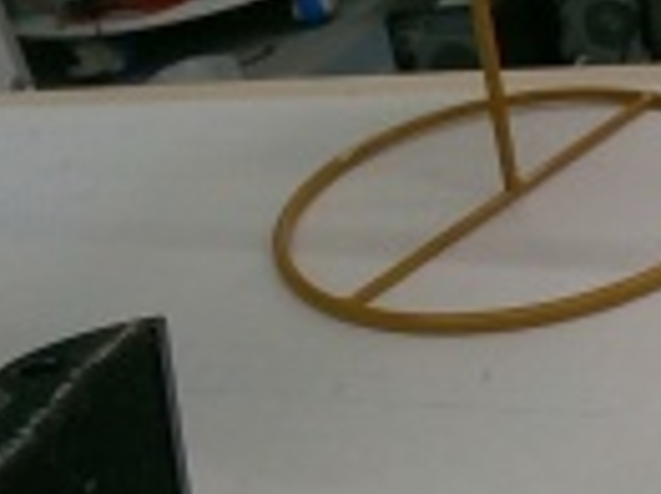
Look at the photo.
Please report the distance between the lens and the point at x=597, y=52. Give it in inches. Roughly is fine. 68 in
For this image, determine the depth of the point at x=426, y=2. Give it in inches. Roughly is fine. 66 in
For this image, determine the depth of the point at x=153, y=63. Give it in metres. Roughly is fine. 2.90 m
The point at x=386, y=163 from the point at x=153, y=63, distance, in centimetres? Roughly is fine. 257 cm
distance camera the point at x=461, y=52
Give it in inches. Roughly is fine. 64 in
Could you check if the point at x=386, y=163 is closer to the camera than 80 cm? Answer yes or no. yes
